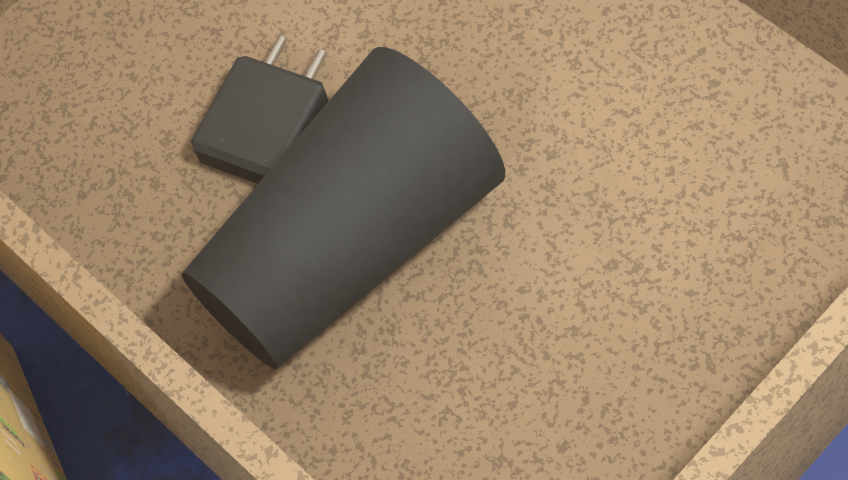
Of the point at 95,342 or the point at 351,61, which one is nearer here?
the point at 95,342

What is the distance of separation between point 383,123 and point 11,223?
14.0 centimetres

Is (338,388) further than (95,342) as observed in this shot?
Yes

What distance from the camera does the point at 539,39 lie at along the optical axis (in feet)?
2.346

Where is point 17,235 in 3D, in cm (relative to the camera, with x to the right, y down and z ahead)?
(-13.5, -0.2, 57.0)

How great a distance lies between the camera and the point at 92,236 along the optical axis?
27.56 inches

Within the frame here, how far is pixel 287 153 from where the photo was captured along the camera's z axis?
641mm

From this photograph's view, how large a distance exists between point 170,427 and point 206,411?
0.117 meters

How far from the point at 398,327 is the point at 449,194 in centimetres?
6.3

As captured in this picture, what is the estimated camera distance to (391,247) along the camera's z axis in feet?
2.073

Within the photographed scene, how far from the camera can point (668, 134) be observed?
68.9cm

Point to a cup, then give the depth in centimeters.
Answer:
[345, 206], 62.1 centimeters

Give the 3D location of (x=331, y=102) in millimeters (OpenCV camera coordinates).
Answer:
(-35, -52, 647)

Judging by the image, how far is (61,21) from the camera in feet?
2.450

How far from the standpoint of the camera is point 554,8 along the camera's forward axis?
0.721 m

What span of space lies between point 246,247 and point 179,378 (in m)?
0.089

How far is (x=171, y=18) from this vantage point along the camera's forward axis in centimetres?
74.1
